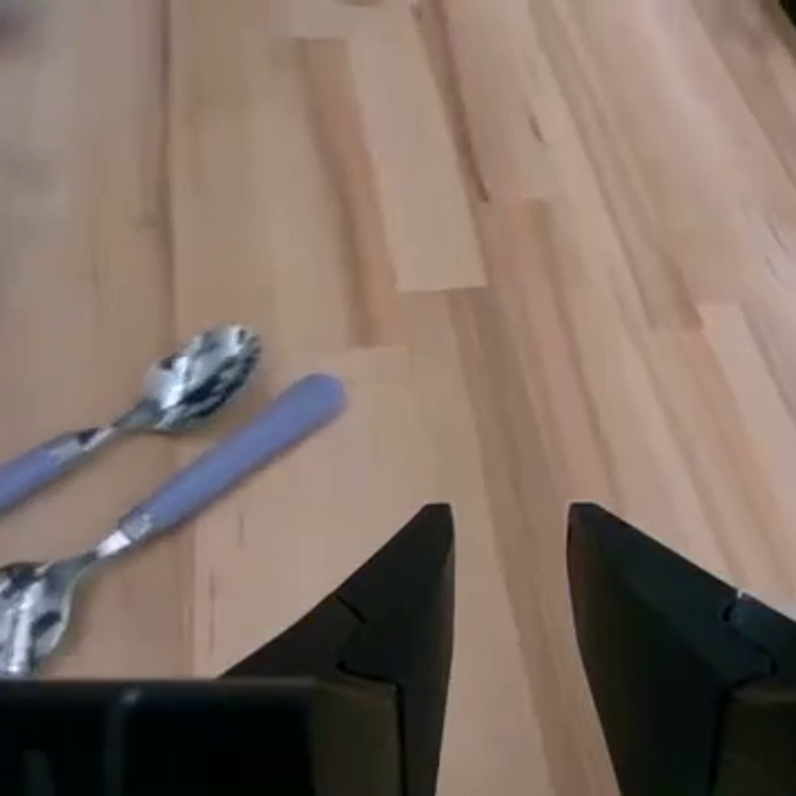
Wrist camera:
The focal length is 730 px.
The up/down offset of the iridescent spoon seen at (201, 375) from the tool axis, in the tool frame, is 28mm down.
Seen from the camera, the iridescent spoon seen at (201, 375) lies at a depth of 268mm.
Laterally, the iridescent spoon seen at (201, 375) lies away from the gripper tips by 104mm left.
